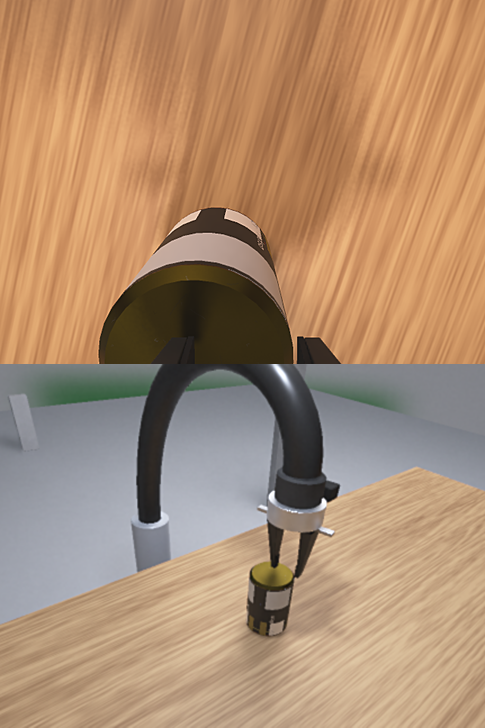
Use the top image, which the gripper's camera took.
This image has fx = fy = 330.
Distance from point (284, 248) to the can at (203, 297) in meters? Tell me briefly.

The distance from the can at (203, 297) to point (284, 248) is 0.120m.

Which of the can at (203, 297) and point (22, 288) is the camera farther from? Answer in a sentence.

Looking at the can at (203, 297) and point (22, 288), the one further back is point (22, 288).

What depth would a depth sensor at the camera report for point (83, 190) in meters? Tell me briefly.

Point (83, 190) is at a depth of 0.225m.

distance from camera to point (284, 248) in meters? Tell me briefly.

The range from the camera to point (284, 248) is 0.230m.

Tell me the distance between point (83, 190) and point (405, 312). Answer in meters. Tell me briefly.

Taking depth into account, point (83, 190) and point (405, 312) are 0.240m apart.

Depth to point (211, 310), please. Answer in meters. Tell me briefly.

The image puts point (211, 310) at a depth of 0.119m.

